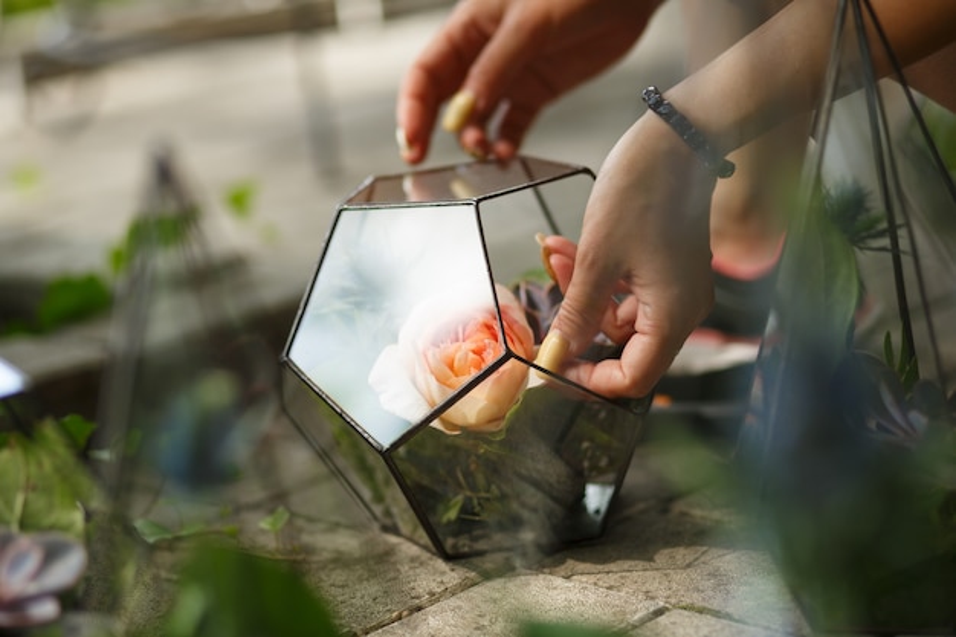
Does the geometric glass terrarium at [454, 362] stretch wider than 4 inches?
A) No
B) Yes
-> B
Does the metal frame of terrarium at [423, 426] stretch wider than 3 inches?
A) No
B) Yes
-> B
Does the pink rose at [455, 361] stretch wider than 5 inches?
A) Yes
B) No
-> B
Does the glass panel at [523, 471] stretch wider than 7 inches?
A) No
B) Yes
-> A
